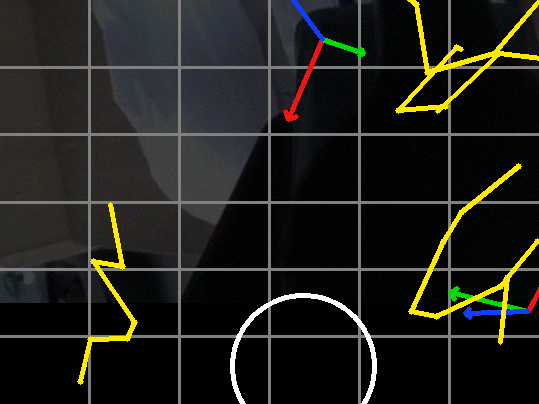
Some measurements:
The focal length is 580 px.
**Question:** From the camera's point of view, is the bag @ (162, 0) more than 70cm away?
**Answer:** No

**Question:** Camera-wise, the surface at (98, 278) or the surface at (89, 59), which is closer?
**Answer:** The surface at (89, 59)

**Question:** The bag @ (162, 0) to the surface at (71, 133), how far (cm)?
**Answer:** About 29.7cm

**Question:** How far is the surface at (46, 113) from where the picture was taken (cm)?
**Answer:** About 77.2cm

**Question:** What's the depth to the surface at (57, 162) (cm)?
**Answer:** About 76.9cm

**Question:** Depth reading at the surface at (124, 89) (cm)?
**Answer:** About 50.4cm

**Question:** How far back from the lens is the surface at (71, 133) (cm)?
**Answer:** About 73.2cm

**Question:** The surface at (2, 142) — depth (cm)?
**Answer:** About 73.7cm

